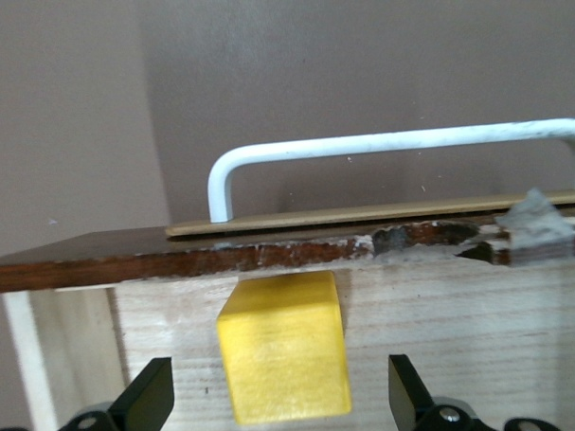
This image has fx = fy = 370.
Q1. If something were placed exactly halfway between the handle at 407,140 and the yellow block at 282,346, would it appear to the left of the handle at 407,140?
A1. yes

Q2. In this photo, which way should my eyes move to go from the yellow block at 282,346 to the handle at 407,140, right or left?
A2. right

